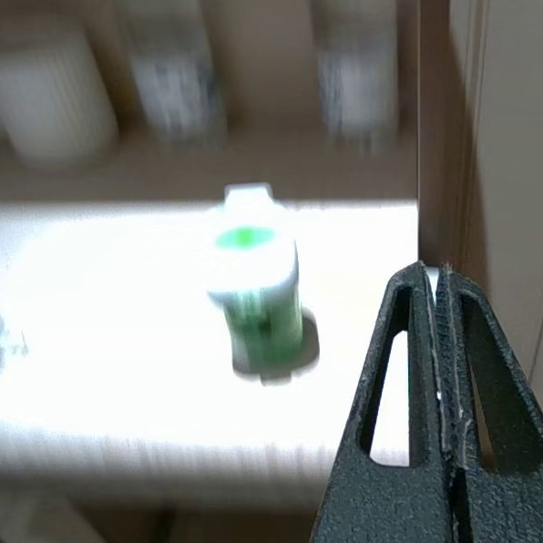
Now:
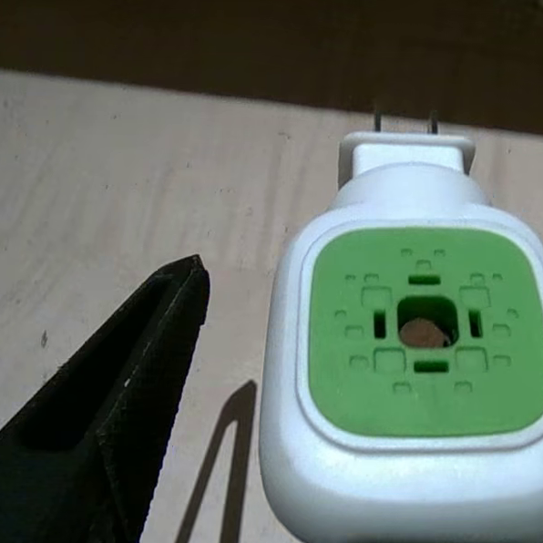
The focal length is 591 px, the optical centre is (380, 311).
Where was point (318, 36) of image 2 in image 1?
[237, 170]
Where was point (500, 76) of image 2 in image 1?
[330, 179]
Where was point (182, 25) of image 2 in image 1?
[166, 171]
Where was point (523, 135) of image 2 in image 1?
[339, 204]
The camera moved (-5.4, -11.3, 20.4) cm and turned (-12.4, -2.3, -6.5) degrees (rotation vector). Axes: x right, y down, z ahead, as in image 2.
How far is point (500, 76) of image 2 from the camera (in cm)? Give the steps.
In image 1: (330, 179)
Lens distortion: small
Without the rotation = (330, 179) rotated by (12.4, 2.3, 6.5) degrees = (375, 32)
Disparity in x = 375 - 500 = -125 px
Pixels from centre = 375 - 380 = -5 px
Depth = (focal length * move right - pixels from centre * move ahead) / disparity = (591 * (-5.4) - (-5) * 20.4) / (-125) = (-3191.4 - (-102)) / (-125) = -3089.4 / (-125) = 24.7 cm
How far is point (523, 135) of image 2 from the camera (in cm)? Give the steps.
In image 1: (339, 204)
Lens distortion: small
Without the rotation = (339, 204) rotated by (12.4, 2.3, 6.5) degrees = (382, 62)
Disparity in x = 382 - 523 = -141 px
Pixels from centre = 382 - 380 = 2 px
Depth = (focal length * move right - pixels from centre * move ahead) / disparity = (591 * (-5.4) - 2 * 20.4) / (-141) = (-3191.4 - 40.8) / (-141) = -3232.2 / (-141) = 22.9 cm
